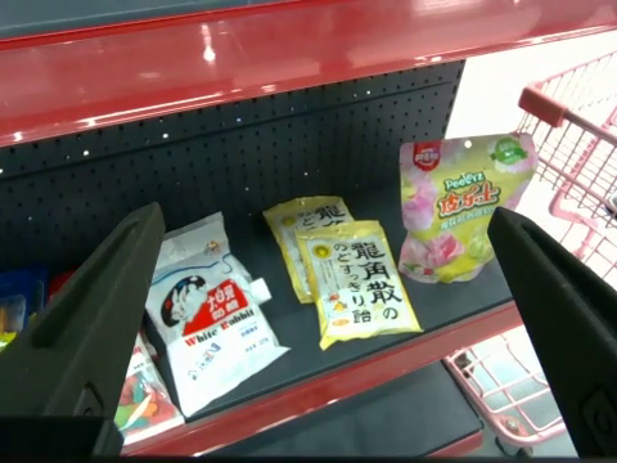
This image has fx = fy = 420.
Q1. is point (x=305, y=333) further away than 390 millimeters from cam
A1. Yes.

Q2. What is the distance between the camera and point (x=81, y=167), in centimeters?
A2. 52.5 centimeters.

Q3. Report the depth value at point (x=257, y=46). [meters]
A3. 0.195 meters.

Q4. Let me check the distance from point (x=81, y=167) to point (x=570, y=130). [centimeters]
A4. 62.6 centimeters.

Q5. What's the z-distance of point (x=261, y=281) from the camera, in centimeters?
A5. 55.9 centimeters.

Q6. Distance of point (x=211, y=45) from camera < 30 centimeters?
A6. Yes.

